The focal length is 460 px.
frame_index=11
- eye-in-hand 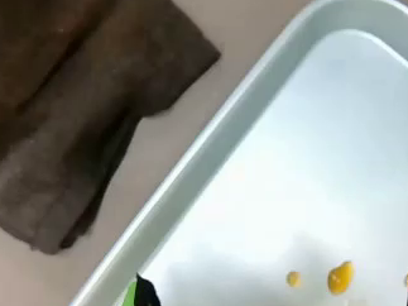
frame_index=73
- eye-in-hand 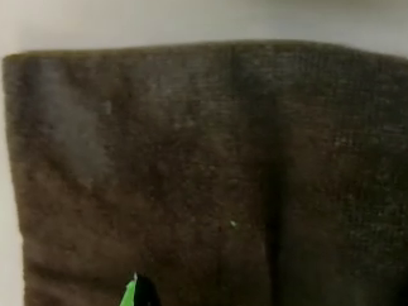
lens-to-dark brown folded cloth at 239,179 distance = 14 centimetres.
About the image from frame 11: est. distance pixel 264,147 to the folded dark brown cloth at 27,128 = 13 centimetres.
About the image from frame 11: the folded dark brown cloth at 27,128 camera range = 24 centimetres.
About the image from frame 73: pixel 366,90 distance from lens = 13 centimetres.
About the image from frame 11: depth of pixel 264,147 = 25 centimetres.
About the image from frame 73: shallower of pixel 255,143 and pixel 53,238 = Pixel 255,143.
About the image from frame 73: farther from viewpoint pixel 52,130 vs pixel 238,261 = Pixel 52,130.
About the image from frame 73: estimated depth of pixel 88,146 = 16 centimetres.
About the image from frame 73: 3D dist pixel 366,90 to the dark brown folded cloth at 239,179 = 5 centimetres.
